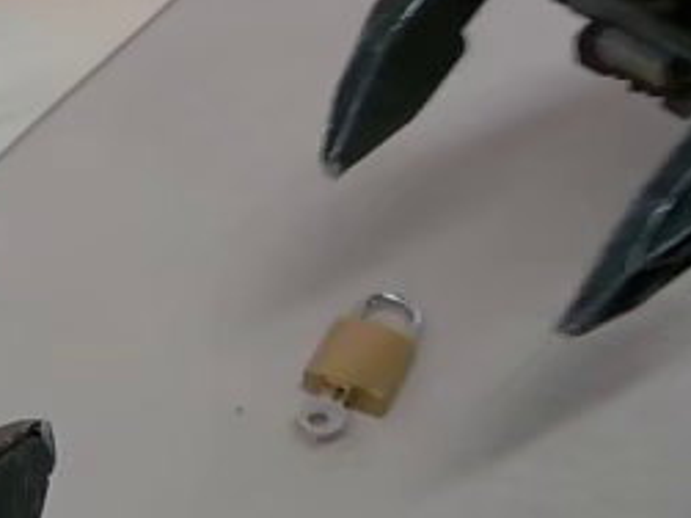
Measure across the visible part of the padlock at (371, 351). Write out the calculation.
Actual size ~ 2.4 cm
Edge pixels: (327, 332), (408, 367)
Apparent size = sqrt((408 - 327)**2 + (367 - 332)**2) = 88 px
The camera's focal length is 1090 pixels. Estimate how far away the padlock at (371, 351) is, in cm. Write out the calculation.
Distance from the camera = focal length * actual size / apparent size = 1090 * 2.4 / 88 = 29.7 cm
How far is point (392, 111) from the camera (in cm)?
29.2
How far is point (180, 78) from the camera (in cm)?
39.7
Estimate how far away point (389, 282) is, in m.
0.317
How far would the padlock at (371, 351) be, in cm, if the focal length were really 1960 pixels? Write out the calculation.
Distance from the camera = focal length * actual size / apparent size = 1960 * 2.4 / 88 = 53.5 cm
